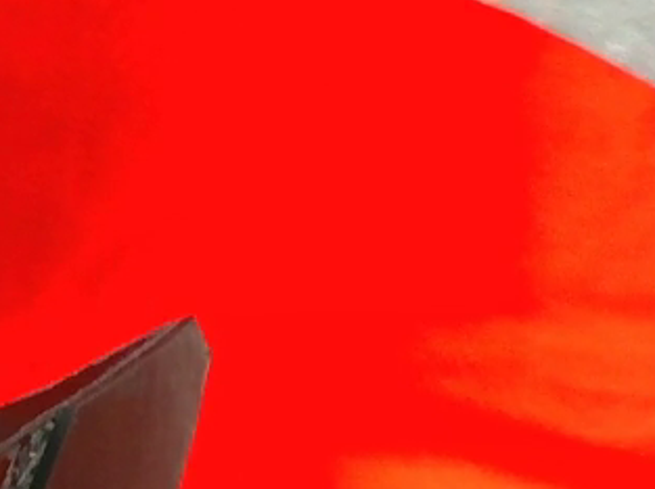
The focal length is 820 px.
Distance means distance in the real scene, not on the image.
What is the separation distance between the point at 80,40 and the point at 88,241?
0.04 m

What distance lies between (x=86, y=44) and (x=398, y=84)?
0.07m

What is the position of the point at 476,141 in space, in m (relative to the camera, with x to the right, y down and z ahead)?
(0.038, -0.026, 0.204)

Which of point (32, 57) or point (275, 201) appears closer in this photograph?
point (32, 57)

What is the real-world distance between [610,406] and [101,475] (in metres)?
0.18

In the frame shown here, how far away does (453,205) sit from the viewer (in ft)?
0.67

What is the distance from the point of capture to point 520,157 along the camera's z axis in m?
0.21

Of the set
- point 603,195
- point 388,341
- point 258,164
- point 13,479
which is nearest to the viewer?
point 13,479

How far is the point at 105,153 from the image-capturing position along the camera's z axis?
168mm

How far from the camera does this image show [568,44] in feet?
0.71

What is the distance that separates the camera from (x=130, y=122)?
0.553 feet

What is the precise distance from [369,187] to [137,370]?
0.09m

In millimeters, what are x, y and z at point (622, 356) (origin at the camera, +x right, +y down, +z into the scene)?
(90, 34, 243)

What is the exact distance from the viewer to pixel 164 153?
172 mm

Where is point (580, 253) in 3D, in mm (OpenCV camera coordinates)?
(73, 3, 228)

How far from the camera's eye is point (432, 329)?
0.683 ft

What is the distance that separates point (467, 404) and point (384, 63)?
9.3cm

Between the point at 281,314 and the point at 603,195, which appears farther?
the point at 603,195

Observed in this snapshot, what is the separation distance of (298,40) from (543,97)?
2.81 inches

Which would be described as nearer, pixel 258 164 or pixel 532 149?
pixel 258 164

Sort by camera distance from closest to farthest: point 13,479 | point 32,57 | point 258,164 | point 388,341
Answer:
1. point 13,479
2. point 32,57
3. point 258,164
4. point 388,341

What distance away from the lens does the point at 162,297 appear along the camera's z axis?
0.18 meters

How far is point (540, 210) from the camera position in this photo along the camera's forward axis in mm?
218
